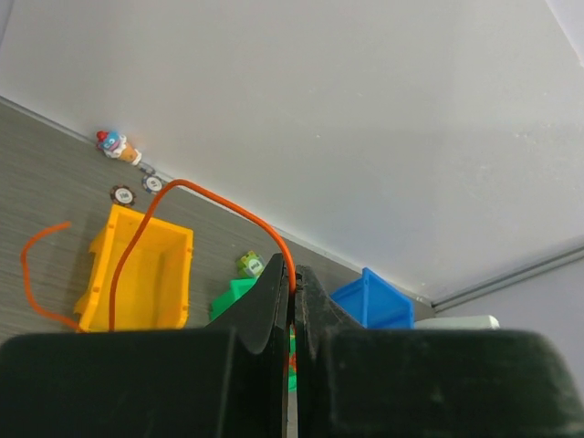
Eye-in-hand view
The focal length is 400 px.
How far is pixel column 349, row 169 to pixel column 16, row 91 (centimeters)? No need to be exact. 54
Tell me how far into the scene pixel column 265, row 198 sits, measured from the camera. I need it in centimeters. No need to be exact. 78
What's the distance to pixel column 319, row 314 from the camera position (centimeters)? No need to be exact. 9
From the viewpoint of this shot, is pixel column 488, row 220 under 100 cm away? yes
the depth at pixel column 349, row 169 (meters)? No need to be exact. 0.72
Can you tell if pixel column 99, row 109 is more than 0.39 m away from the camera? yes
